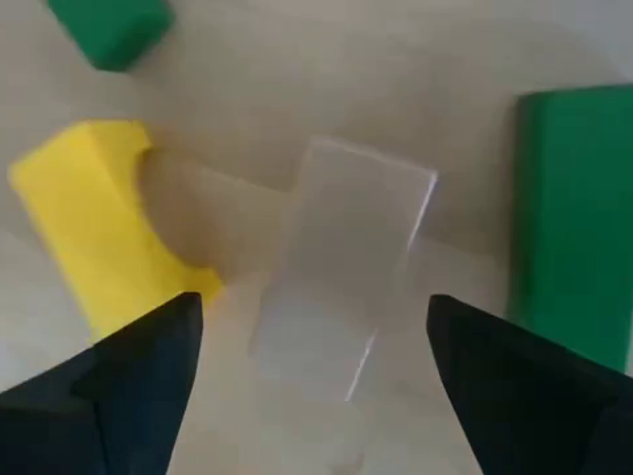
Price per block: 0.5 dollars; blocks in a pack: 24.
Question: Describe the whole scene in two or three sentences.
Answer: A pale, translucent-looking rectangular object lies on a light beige surface between two dark gripper fingers. A yellow block with a curved cutout is on the left, and green blocks are at the top left and along the right edge. The image is slightly blurry.

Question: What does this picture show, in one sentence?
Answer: A close view from a gripper shows a pale rectangular piece on a light surface with yellow and green blocks around it.

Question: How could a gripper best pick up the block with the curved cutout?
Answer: Grip it gently by opposite flat sides.

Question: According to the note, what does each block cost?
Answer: 0.5 dollars

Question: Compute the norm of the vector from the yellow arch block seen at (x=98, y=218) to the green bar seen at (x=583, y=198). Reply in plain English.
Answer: About 12.0cm apart.

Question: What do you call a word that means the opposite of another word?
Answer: An antonym

